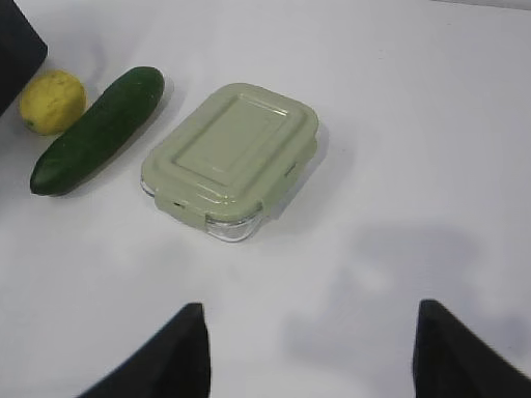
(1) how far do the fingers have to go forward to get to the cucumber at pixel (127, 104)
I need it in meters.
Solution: Roughly 0.377 m.
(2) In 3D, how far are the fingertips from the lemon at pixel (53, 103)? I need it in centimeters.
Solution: It measures 43.9 cm.
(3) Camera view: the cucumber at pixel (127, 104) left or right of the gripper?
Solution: left
